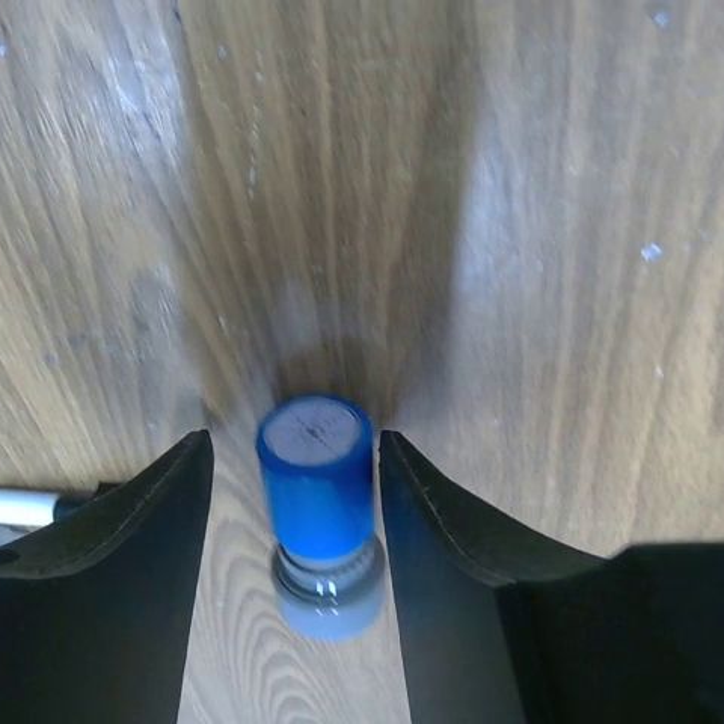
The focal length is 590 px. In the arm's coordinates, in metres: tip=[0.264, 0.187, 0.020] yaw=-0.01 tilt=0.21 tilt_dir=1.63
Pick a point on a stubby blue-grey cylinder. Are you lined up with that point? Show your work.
Stubby blue-grey cylinder: pixel (314, 500)
Spot straight below the gripper: (293, 443)
Offset right in the image ≈ 0.006 m
Offset up in the image ≈ 0.004 m
Image right, in the arm's axes = (cos(yaw), sin(yaw)) = (cos(-0.01), sin(-0.01)) = (1.000, -0.010)
Image up, in the arm's axes = (-sin(yaw), cos(yaw)) = (0.010, 1.000)
Move = offset right × image right + offset up × image up = 0.006 × (1.000, -0.010) + 0.004 × (0.010, 1.000) = (0.006, 0.004) m
Target = tip + move = (0.264, 0.187) + (0.006, 0.004) = (0.270, 0.191) m
Distance to move = √(0.006² + 0.004²) = 0.007 m
Lined up (within 0.02 m)? 0.007 < 0.02, so yes
